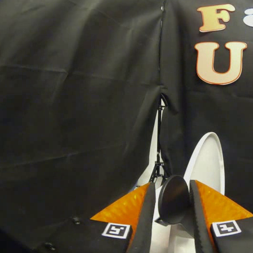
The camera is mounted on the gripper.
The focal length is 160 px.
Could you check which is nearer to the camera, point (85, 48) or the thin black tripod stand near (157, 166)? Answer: point (85, 48)
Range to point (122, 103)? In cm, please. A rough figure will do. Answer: 90 centimetres
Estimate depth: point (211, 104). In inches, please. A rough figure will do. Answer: 37 inches
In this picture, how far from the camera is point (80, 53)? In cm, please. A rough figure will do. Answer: 64 centimetres
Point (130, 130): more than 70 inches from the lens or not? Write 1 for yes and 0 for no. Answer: 0
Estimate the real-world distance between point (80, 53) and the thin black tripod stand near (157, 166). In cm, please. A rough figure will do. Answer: 111 centimetres
